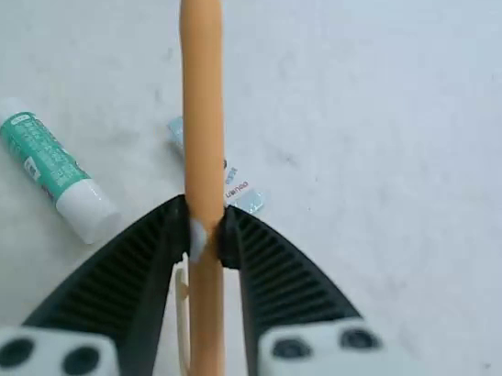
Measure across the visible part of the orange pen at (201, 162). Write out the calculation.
Actual span ≈ 1.2 cm
Edge pixels: (185, 163), (224, 162)
Span in pixels = √((224 − 185)² + (163 − 162)²) = 39 px
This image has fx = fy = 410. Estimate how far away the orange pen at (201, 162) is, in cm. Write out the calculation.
Distance from the camera = focal length × actual span / span in pixels = 410 × 1.2 / 39 = 12.6 cm
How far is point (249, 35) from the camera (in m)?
0.24
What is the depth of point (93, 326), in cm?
8.4
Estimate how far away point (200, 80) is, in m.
0.12
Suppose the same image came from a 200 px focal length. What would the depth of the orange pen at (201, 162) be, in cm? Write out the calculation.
Distance from the camera = focal length × actual span / span in pixels = 200 × 1.2 / 39 = 6.2 cm
